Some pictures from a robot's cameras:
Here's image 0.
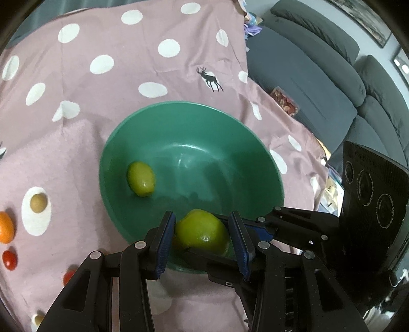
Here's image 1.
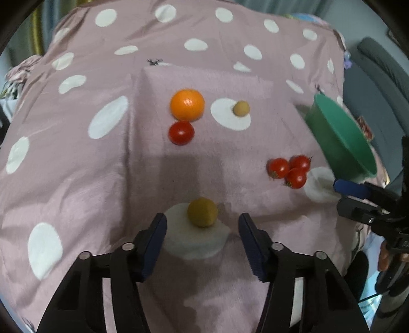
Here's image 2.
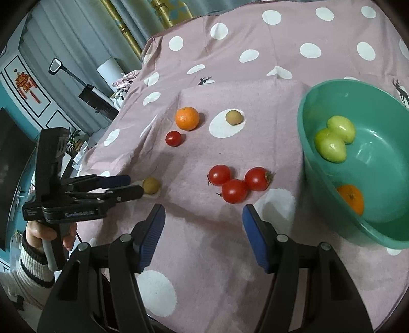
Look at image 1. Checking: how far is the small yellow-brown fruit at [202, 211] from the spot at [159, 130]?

11.9 centimeters

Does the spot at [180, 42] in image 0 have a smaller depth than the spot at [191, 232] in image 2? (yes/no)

no

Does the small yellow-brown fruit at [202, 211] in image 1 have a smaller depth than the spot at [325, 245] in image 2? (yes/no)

no

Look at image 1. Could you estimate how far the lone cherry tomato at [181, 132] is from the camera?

17.4 centimeters

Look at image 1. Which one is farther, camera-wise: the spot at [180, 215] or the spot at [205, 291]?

the spot at [180, 215]

